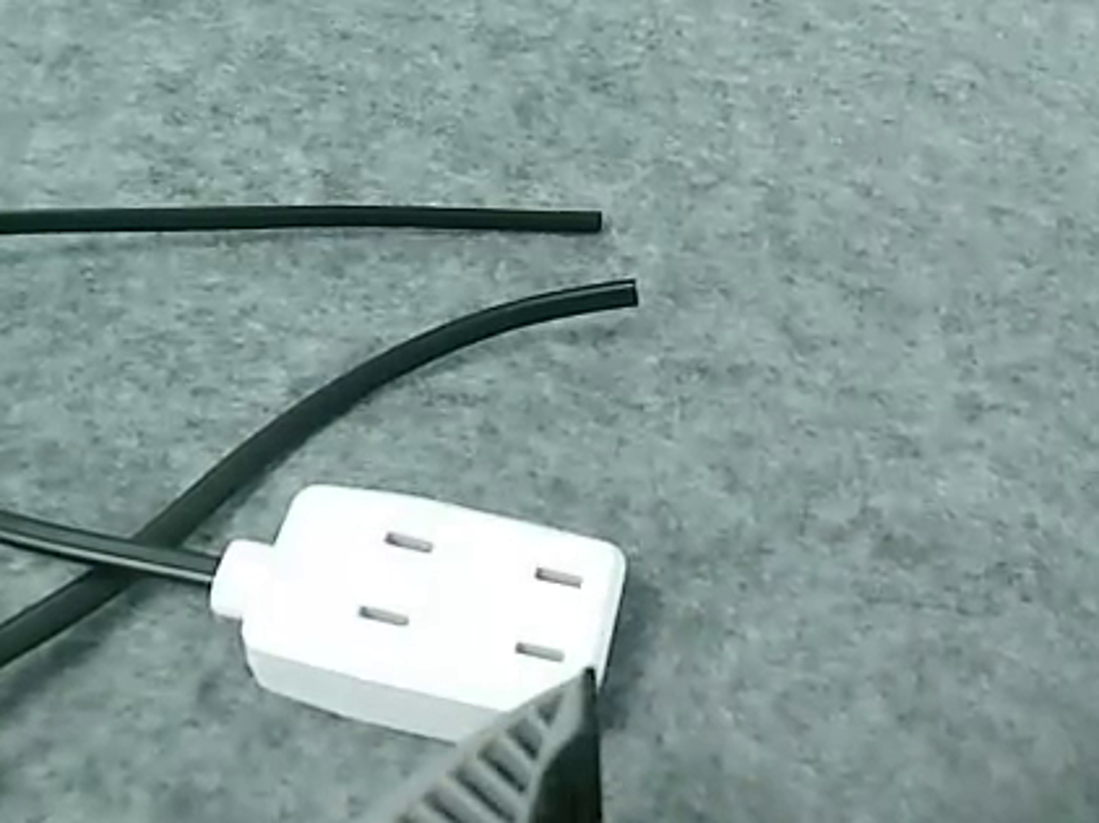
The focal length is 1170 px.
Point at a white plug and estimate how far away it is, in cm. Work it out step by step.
Pixel: (410, 615)
Edge pixels: (218, 570), (604, 659)
Span in the image = sqrt((604 - 218)**2 + (659 - 570)**2) = 396 px
Physical span ~ 5.6 cm
Distance from the camera = focal length * physical span / span in the image = 1170 * 5.6 / 396 = 16.5 cm
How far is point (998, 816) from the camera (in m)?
0.18
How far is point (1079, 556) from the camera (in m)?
0.21
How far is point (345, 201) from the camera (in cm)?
23.0
